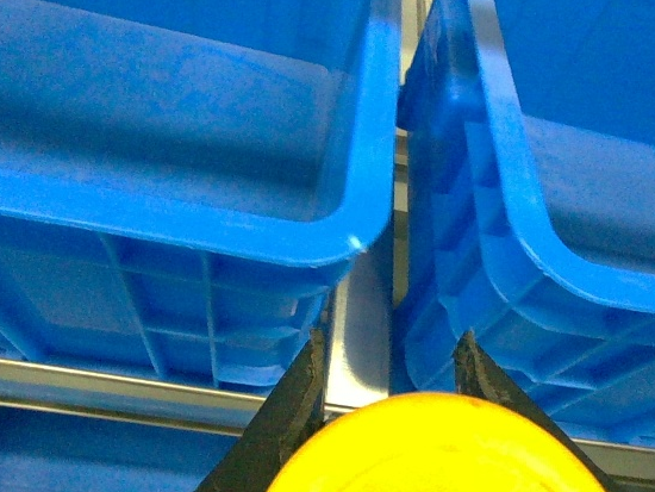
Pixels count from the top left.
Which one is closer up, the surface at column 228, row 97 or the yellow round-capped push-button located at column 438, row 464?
the yellow round-capped push-button located at column 438, row 464
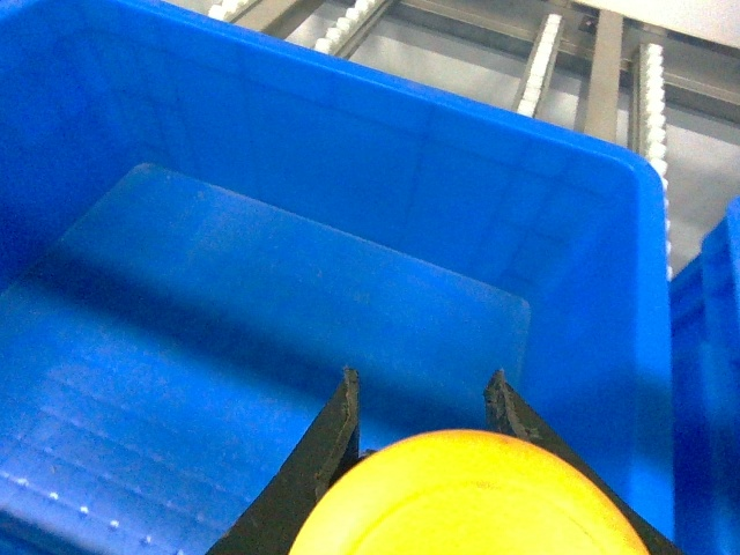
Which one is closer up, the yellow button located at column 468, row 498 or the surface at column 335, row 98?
the yellow button located at column 468, row 498
